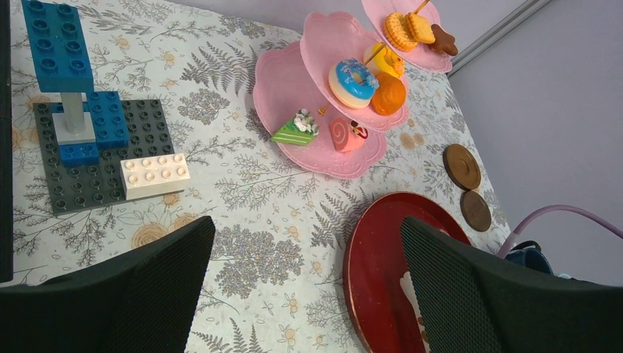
Prompt: The gripper must shift which way to line up with the brown biscuit at column 444, row 45, left or right?
Response: I'm going with right.

Prompt: Give the horizontal offset in the image from the fingertips to the green cake slice at column 297, row 132.
Response: From here, 2.1 cm to the left.

Prompt: gripper pushed 40 cm where it points... still short of the green cake slice at column 297, row 132? (Y/N)
Response: N

Prompt: What forward distance along the tool axis separates the fingertips from the brown biscuit at column 444, row 45?
Response: Approx. 29.1 cm.

